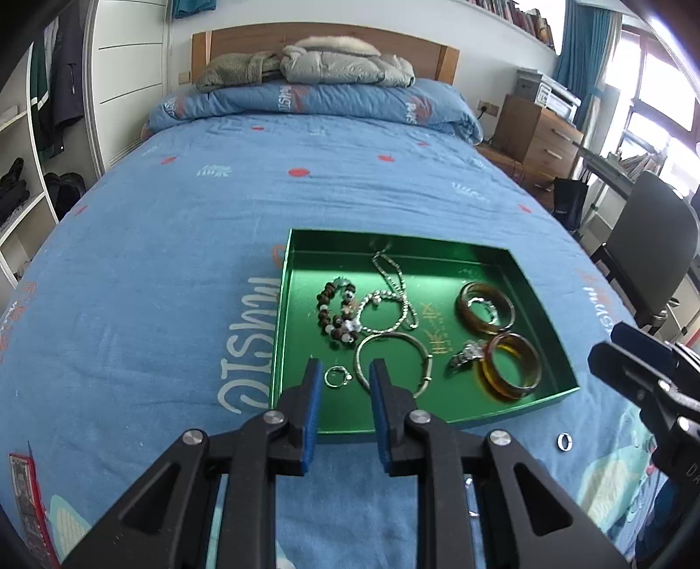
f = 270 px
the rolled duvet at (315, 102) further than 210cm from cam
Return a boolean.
false
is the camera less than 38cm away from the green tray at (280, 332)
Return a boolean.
true
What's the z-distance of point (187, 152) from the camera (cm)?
It's about 55.1cm away.
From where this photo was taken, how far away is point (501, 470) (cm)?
It's about 5.0cm away.
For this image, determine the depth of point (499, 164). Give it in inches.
About 50.0in from the camera.
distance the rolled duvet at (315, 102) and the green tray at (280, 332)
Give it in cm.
Estimated: 104.9cm.
